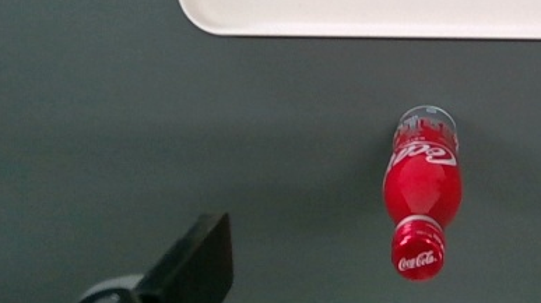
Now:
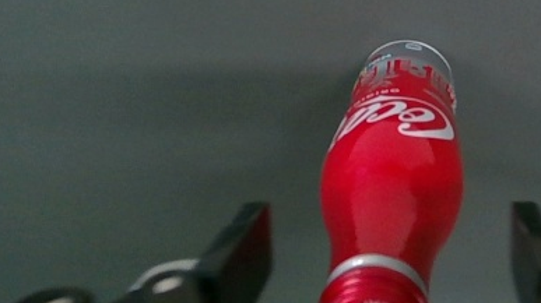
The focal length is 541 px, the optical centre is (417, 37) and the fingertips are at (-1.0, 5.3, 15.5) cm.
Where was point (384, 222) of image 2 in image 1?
[421, 201]
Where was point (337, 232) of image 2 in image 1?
[397, 209]
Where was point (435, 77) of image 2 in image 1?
[445, 130]
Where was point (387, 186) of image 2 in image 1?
[422, 187]
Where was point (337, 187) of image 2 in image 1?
[395, 188]
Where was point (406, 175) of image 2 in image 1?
[430, 181]
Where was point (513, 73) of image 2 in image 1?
[495, 126]
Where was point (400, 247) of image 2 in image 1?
[428, 214]
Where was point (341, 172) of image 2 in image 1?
[397, 180]
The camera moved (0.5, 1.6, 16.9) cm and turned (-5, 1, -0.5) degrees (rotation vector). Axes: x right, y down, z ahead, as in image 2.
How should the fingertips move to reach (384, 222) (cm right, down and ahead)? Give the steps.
Same point in image 1: (421, 201)
Lens distortion: small
With the camera's turn undone = (421, 201) rotated by (5, -1, 0.5) degrees = (410, 151)
Parallax in y = 151 − 222 = -71 px
Pixels from centre = 151 − 37 = 114 px
Depth = (focal length × move down − pixels from centre × move ahead) ÷ parallax = (541 × 1.6 − 114 × 16.9) ÷ (-71) = (865.6 − 1926.6) ÷ (-71) = -1061 ÷ (-71) = 14.9 cm
Right of the camera = (x − centre x) × depth ÷ focal length = (384 − 417) × 14.9 ÷ 541 = -0.9 cm
Down from the camera = (y − centre y) × depth ÷ focal length = (222 − 37) × 14.9 ÷ 541 = 5.1 cm
Offset = (right, down, depth) − fingertips = (-0.9, 5.1, 14.9) − (-1.0, 5.3, 15.5) = (0.1, -0.2, -0.6) cm
If I closed now, would that point be between the fingertips? yes
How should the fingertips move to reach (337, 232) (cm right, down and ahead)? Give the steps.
Same point in image 1: (397, 209)
Lens distortion: small
With the camera's turn undone = (397, 209) rotated by (5, -1, 0.5) degrees = (387, 158)
Parallax in y = 158 − 232 = -74 px
Pixels from centre = 158 − 37 = 121 px
Depth = (focal length × move down − pixels from centre × move ahead) ÷ parallax = (541 × 1.6 − 121 × 16.9) ÷ (-74) = (865.6 − 2044.9) ÷ (-74) = -1179.3 ÷ (-74) = 15.9 cm
Right of the camera = (x − centre x) × depth ÷ focal length = (337 − 417) × 15.9 ÷ 541 = -2.4 cm
Down from the camera = (y − centre y) × depth ÷ focal length = (232 − 37) × 15.9 ÷ 541 = 5.7 cm
Offset = (right, down, depth) − fingertips = (-2.4, 5.7, 15.9) − (-1.0, 5.3, 15.5) = (-1.4, 0.4, 0.4) cm
If I closed now, would that point be between the fingertips? yes
